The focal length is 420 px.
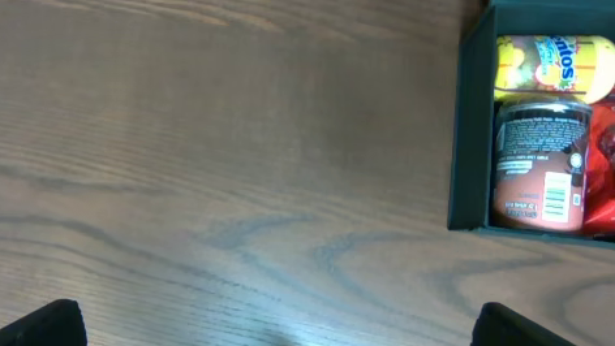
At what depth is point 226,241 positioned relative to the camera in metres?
0.41

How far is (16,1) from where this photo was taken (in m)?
0.45

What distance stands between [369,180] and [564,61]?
187mm

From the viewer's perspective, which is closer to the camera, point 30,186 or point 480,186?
point 480,186

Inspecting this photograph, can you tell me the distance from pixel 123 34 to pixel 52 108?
11.0cm

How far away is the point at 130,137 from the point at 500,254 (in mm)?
375

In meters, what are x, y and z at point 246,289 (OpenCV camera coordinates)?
(-0.058, 0.111, 0.397)

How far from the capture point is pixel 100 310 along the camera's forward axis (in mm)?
398

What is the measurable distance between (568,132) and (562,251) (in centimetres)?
11.8

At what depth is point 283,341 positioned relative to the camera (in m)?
0.39

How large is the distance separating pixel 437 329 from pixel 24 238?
415 mm

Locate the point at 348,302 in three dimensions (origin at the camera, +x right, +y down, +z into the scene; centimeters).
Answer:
(3.7, 12.0, 39.3)

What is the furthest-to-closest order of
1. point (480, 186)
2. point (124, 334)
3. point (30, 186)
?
1. point (30, 186)
2. point (124, 334)
3. point (480, 186)

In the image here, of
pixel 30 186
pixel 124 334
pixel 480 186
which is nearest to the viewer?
pixel 480 186

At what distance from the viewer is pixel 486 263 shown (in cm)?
39.5

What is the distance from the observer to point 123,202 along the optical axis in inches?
16.31

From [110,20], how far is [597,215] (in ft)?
1.63

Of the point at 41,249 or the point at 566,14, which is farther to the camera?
the point at 41,249

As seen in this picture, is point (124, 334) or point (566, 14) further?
point (124, 334)

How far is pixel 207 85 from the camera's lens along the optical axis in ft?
1.41

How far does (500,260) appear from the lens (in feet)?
1.30

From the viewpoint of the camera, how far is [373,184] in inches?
16.11

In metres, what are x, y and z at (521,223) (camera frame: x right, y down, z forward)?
(0.164, 0.039, 0.339)
